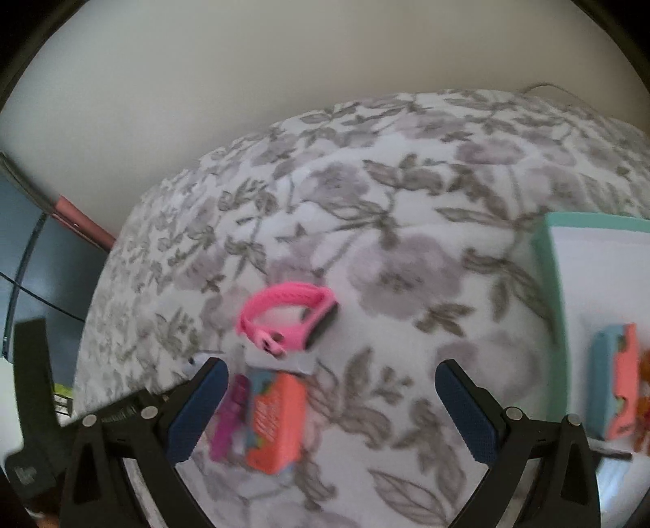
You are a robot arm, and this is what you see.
> Which is the more faraway one, the pink wristband @ (288, 317) or point (349, 271)?
Probably point (349, 271).
> Which is further off, point (393, 263) or the orange box @ (276, 423)?
Farther: point (393, 263)
> Who's closer to the camera, point (229, 189) or point (430, 332)?
Point (430, 332) is closer.
> Find the depth of point (460, 442). In centimeters, please.
It's roughly 10.6 cm from the lens.
> Please report the distance between the lens and point (299, 429). In centimeters, please.
Roughly 13.7 cm from the viewpoint.
> I'm wondering how far the orange box @ (276, 423) is from the pink wristband @ (288, 317). In centimeters, please.
~6.6 cm
> How far is point (262, 469) from where the picture was taken? In centimeters, please.
Depth: 12.2 cm.
> In the actual world, point (430, 332) is how far from point (349, 271)? In centimeters, please.
Around 7.0 cm, point to point.
